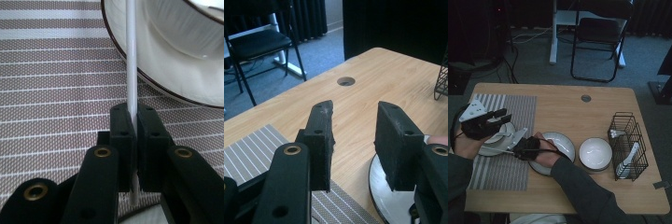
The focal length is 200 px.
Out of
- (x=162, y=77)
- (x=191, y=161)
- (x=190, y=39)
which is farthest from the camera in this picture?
(x=162, y=77)

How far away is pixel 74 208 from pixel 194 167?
0.120 ft

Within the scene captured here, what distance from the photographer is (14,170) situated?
139 mm

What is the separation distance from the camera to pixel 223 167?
160 millimetres

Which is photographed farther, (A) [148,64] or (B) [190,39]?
(A) [148,64]

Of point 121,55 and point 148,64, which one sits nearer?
point 121,55

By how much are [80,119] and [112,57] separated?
64 millimetres

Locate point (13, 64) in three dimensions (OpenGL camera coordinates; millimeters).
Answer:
(-81, 40, -167)

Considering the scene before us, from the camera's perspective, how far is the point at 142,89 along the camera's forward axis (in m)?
0.175

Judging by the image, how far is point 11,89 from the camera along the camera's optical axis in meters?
0.159

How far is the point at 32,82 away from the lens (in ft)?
0.535

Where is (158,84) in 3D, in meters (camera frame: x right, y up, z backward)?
(0.032, 0.019, -0.141)

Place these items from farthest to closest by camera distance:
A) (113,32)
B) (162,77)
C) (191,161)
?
1. (162,77)
2. (113,32)
3. (191,161)

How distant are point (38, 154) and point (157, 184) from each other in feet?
0.317

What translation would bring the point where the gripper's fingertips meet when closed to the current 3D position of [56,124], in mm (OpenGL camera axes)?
(-50, -3, -41)

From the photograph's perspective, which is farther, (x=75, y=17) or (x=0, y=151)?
(x=75, y=17)

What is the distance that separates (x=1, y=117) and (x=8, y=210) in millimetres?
118

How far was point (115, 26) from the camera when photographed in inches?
6.56

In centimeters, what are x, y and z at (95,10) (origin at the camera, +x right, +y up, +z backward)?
(-1.6, 10.0, -19.8)

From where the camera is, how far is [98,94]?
0.167 meters

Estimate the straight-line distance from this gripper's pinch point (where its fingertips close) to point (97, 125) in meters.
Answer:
0.050

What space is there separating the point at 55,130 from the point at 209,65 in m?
0.148

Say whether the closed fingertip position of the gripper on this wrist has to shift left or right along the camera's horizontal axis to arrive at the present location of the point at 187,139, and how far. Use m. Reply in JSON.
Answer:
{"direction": "right", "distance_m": 0.053}

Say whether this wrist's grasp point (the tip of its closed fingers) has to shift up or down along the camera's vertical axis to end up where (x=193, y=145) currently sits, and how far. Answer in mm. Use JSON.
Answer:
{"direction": "down", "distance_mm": 21}

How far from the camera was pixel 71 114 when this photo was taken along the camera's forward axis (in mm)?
158

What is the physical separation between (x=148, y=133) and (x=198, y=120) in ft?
0.367

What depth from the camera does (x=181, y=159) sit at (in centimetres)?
6.5
